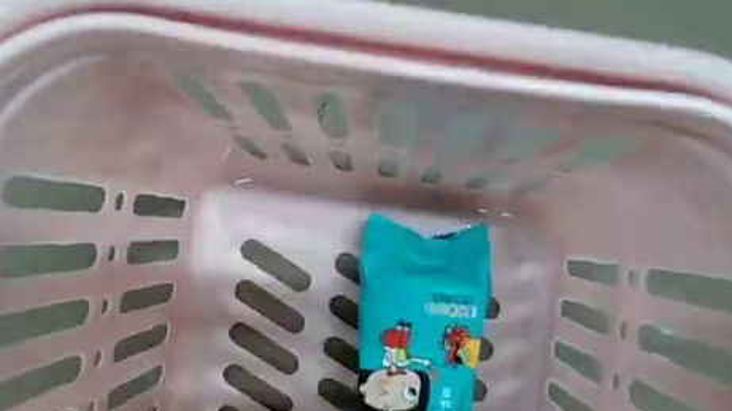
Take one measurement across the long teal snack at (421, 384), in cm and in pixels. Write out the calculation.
Real span ~ 4.4 cm
Edge pixels: (358, 377), (473, 391)
Apparent span = sqrt((473 - 358)**2 + (391 - 377)**2) = 116 px
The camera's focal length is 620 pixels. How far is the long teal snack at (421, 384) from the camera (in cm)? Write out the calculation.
Distance = focal length * real span / apparent span = 620 * 4.4 / 116 = 23.5 cm
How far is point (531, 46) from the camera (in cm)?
11.3
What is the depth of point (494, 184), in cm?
22.2
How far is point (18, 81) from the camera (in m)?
0.121
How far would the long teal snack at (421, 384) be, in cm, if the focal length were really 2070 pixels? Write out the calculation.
Distance = focal length * real span / apparent span = 2070 * 4.4 / 116 = 78.5 cm
